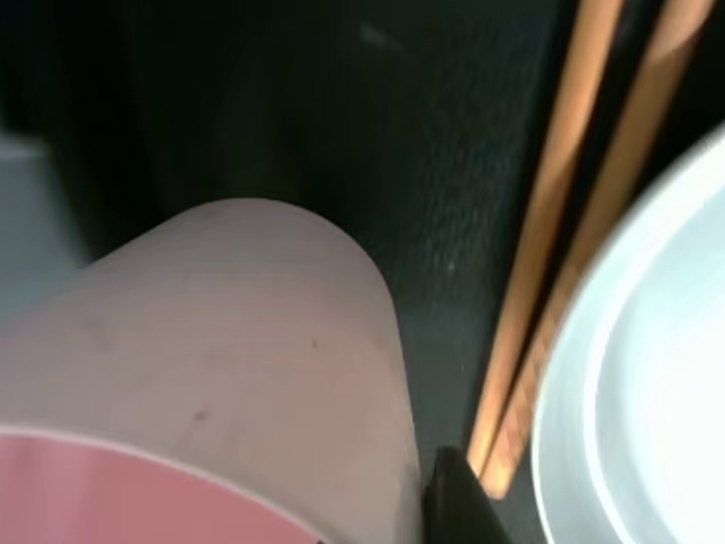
the spot at column 698, row 348 depth: 0.145 metres.
the spot at column 657, row 256 depth: 0.133 metres.
the spot at column 22, row 272 depth: 0.154 metres.
the spot at column 576, row 140 depth: 0.130 metres.
